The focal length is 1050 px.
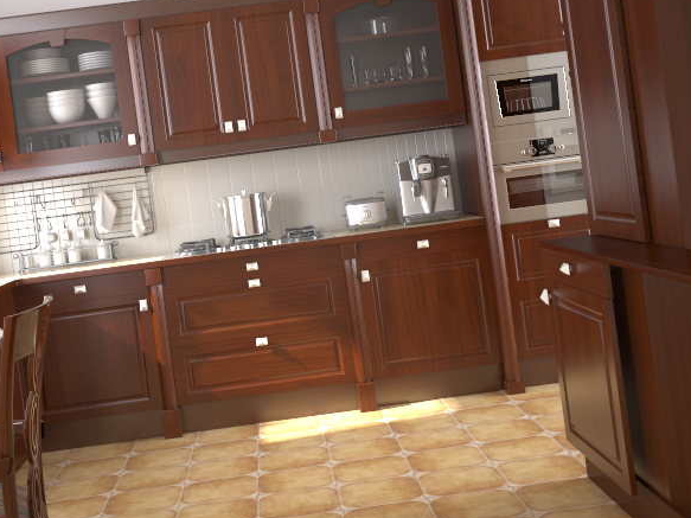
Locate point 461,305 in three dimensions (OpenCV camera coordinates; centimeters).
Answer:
(53, 21, 492)

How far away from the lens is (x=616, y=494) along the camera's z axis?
10.8 feet

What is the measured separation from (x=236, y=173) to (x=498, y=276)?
145 centimetres

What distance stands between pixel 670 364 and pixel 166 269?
2.59 m

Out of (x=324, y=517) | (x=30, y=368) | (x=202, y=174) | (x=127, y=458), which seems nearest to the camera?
(x=30, y=368)

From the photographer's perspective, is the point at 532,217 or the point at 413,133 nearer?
the point at 532,217

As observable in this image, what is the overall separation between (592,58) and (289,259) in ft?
6.54

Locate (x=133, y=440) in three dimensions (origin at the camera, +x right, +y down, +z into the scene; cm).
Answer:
(-98, 83, 487)

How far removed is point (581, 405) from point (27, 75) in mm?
2963

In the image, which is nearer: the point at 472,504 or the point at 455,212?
the point at 472,504

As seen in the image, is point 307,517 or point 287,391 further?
point 287,391

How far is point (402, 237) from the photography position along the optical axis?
4871 millimetres

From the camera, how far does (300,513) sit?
3.56 meters

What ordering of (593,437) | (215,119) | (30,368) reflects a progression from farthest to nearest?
1. (215,119)
2. (593,437)
3. (30,368)

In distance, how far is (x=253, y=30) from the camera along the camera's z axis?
4.86 m

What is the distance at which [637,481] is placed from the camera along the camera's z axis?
10.1 feet

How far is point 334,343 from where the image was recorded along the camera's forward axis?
16.0ft

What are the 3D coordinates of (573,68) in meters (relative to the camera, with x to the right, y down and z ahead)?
(0.74, -0.63, 3.44)

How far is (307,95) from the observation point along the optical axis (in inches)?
193

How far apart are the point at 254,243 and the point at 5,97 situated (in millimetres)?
1357

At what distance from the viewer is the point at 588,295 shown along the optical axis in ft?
10.1

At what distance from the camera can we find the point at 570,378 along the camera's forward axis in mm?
3410

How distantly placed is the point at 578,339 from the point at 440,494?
750 millimetres
